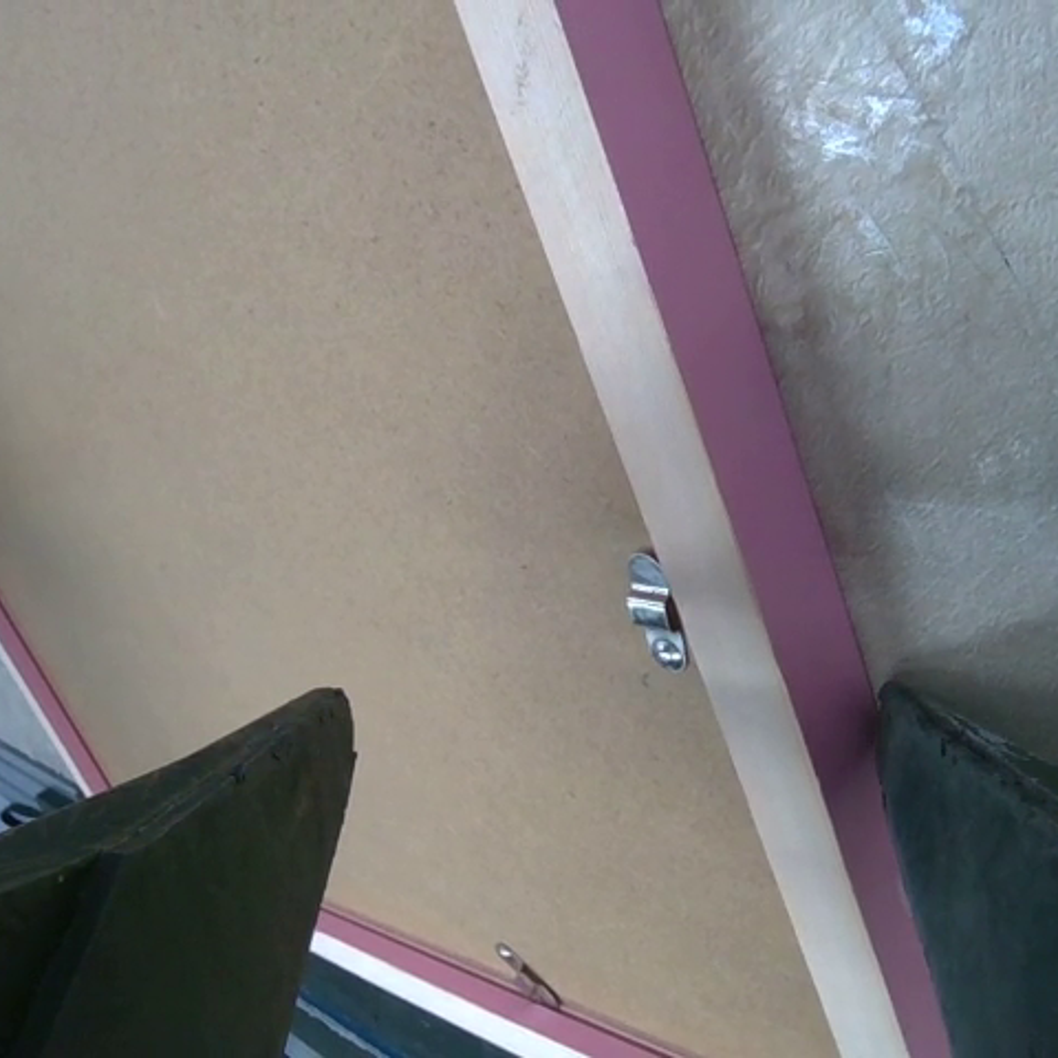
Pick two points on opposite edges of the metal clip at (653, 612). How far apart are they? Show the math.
True size ≈ 2.2 cm
Endpoints: (634, 556), (673, 671)
Size in the image = √((673 − 634)² + (671 − 556)²) = 121 px
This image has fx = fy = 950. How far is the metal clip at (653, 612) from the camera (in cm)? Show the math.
Depth = focal length × true size ÷ size in the image = 950 × 2.2 ÷ 121 = 17.3 cm
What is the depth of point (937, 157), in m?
0.11
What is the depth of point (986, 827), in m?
0.10
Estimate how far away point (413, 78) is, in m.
0.15
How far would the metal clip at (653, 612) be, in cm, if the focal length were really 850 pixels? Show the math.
Depth = focal length × true size ÷ size in the image = 850 × 2.2 ÷ 121 = 15.5 cm
